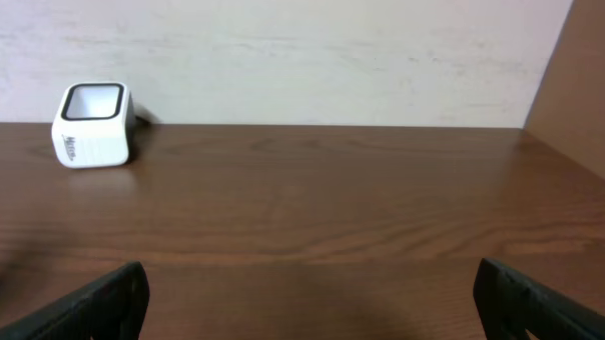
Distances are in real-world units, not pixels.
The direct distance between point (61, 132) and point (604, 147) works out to 782 mm.
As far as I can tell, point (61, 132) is 419 mm from the camera.
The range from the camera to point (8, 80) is 531 mm.
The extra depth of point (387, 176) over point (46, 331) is 406 mm.
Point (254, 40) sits 534 mm from the camera.
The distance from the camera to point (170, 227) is 353 mm.
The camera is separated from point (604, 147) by 494 mm.
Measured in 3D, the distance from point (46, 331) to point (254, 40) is 532 mm.
